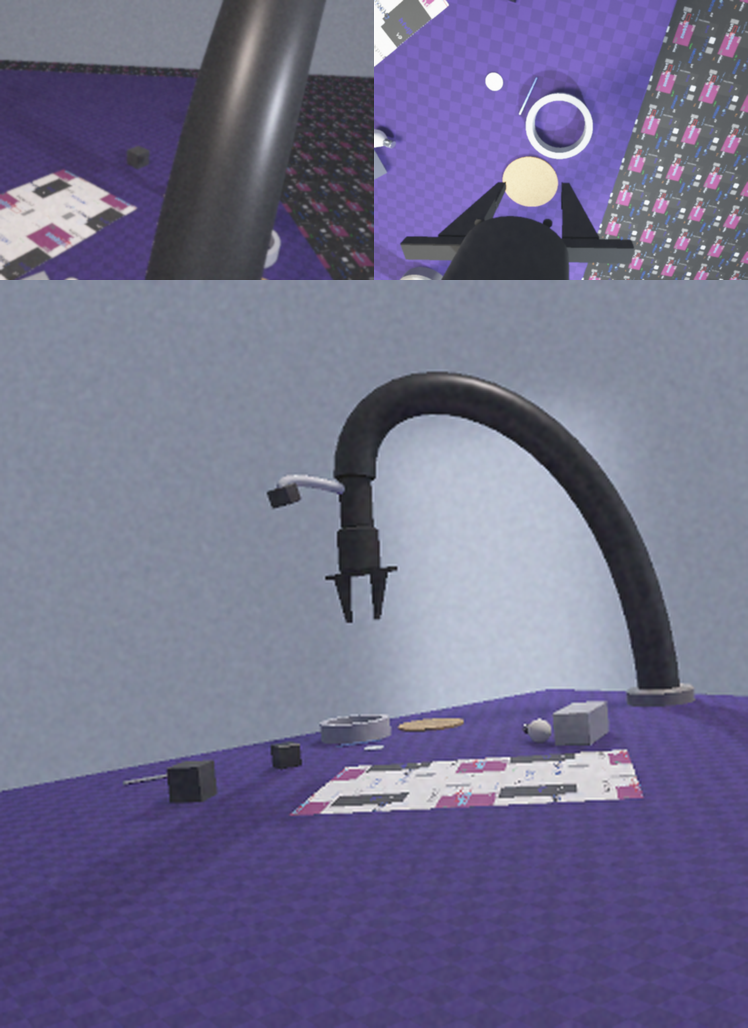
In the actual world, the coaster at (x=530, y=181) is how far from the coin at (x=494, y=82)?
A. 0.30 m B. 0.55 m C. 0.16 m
C
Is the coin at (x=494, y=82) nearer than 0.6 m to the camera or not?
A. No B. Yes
B
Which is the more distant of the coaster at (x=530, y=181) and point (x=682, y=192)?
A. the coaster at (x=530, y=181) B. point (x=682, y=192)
B
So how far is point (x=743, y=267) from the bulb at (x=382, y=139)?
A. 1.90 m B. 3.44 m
A
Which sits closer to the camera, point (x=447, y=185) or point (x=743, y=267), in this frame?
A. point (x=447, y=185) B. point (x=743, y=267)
A
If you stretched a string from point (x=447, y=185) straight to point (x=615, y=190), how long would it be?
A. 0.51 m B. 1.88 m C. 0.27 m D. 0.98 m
D
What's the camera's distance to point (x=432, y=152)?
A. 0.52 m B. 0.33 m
B
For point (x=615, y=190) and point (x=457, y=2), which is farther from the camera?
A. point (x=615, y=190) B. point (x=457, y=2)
A
